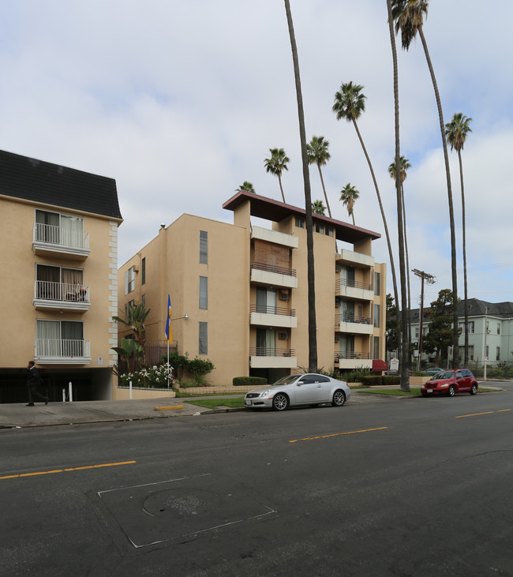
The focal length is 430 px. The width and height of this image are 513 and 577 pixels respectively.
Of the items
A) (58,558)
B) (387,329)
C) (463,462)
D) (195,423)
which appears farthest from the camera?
(387,329)

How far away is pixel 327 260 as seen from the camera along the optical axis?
3419 cm

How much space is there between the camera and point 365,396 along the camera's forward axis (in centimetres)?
2341

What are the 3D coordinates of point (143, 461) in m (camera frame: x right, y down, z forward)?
(-2.00, 3.06, 7.64)

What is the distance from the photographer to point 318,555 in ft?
13.6

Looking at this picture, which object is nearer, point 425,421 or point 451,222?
point 425,421

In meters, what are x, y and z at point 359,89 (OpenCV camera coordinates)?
(8.39, -16.21, 35.19)

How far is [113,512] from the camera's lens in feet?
17.0

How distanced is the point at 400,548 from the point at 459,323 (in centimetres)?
6439

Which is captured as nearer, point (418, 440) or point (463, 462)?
point (463, 462)

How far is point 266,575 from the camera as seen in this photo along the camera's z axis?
12.5 feet

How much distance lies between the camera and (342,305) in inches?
1414

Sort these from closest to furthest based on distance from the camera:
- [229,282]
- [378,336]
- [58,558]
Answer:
1. [58,558]
2. [229,282]
3. [378,336]

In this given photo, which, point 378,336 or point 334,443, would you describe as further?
point 378,336

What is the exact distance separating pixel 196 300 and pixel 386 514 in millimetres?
22255

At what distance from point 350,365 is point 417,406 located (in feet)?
55.0

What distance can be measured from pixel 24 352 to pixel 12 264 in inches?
172

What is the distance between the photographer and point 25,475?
22.1ft

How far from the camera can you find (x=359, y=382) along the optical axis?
31.4 metres

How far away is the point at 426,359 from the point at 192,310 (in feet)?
168

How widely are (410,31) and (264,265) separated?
17678mm

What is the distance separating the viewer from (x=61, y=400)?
2567 cm

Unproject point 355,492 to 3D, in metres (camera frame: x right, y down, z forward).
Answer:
(1.39, 2.85, 6.05)
